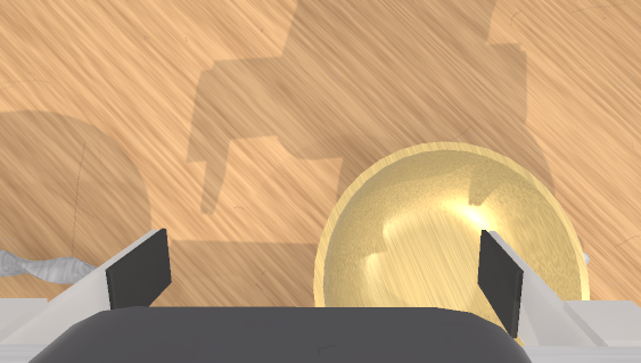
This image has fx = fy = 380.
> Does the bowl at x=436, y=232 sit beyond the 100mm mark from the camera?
yes
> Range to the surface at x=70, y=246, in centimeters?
15.4
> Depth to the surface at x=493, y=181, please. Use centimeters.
14.1
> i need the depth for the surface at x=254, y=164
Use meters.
0.161
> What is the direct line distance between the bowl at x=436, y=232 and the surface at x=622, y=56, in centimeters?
13.5
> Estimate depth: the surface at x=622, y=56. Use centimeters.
17.6
